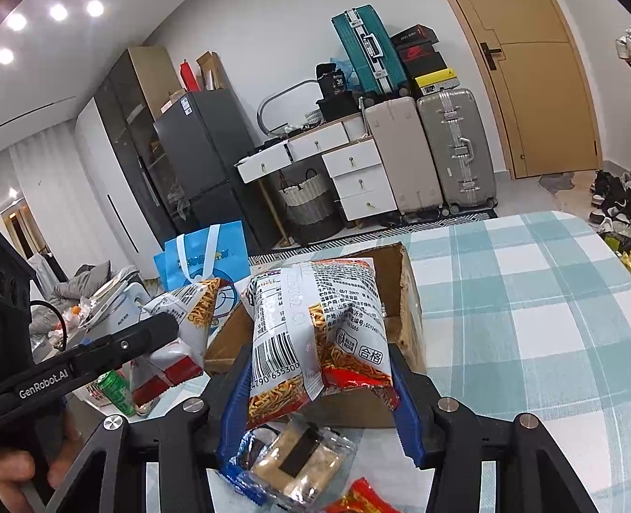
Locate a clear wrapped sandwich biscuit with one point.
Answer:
(297, 465)

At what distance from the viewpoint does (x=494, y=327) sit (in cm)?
27.4

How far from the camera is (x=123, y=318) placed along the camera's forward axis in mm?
559

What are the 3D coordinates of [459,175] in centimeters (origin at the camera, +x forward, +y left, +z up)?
(162.0, -91.9, 53.9)

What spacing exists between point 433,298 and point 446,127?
1.57m

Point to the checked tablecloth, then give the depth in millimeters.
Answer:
(539, 330), 237 millimeters

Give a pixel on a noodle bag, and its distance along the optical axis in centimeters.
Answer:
(316, 325), 10.5 centimeters

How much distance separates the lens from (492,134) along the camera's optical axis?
177.9cm

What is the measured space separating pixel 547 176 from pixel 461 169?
983 mm

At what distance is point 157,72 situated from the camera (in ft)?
6.54

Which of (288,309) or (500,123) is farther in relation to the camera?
(500,123)

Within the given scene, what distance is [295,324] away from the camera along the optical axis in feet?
0.35

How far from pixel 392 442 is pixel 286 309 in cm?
19.3

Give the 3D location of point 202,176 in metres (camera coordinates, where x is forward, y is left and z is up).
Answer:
(2.178, 0.930, 0.678)

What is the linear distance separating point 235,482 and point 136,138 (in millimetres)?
2912

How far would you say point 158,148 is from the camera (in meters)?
2.19

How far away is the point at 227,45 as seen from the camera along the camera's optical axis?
198.8cm

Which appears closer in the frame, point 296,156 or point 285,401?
point 285,401

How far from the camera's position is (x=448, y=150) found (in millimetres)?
1578

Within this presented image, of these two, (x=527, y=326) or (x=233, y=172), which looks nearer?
(x=527, y=326)
